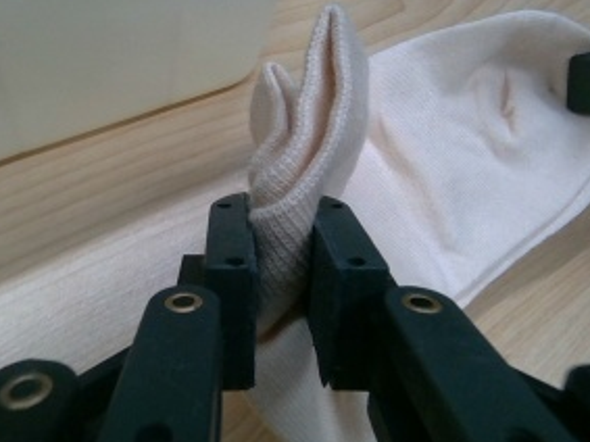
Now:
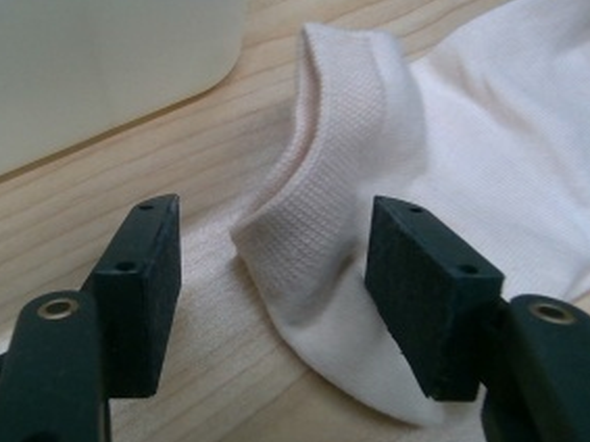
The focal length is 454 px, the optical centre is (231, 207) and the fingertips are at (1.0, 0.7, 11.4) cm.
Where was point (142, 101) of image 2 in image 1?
[191, 86]
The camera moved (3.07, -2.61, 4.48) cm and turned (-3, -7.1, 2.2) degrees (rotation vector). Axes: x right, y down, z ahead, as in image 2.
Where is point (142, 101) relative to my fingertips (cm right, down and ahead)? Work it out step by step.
In image 1: (191, 86)
Lens distortion: small
Without the rotation = (191, 86) rotated by (3, 7.1, -2.2) degrees = (242, 61)
Disparity in x = 242 - 142 = 100 px
Pixels from centre = 242 - 231 = 11 px
Depth = (focal length * move right - pixels from centre * move ahead) / disparity = (454 * 3.07 - 11 * 4.48) / 100 = (1393.78 - 49.28) / 100 = 1344.5 / 100 = 13.4 cm
Right of the camera = (x - centre x) * depth / focal length = (142 - 231) * 13.4 / 454 = -2.6 cm
Down from the camera = (y - centre y) * depth / focal length = (101 - 207) * 13.4 / 454 = -3.1 cm
From the fingertips = (right, down, depth) - fingertips = (-2.6, -3.1, 13.4) - (1.0, 0.7, 11.4) = (-3.6, -3.8, 2.0) cm
Would the fingertips close on that exact spot? no
